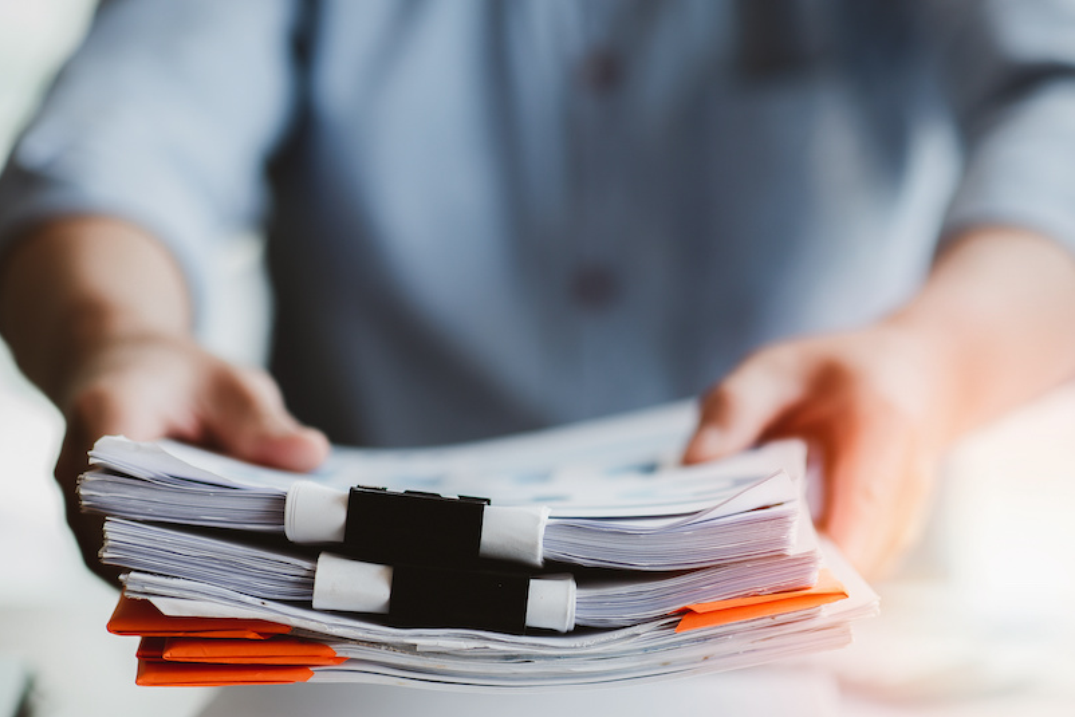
1. distance camera the black binder clip near [413, 528]
40.4 cm.
2. Report the depth value at the stack of documents near [472, 558].
40.6 cm.
3. Distance, the stack of documents near [472, 558] to the black binder clip near [413, 528]?
1.9 cm.
4. What's the camera's distance to the spot at [567, 613]?
40.8 cm.
5. Say the depth of the spot at [213, 587].
40.7 cm.
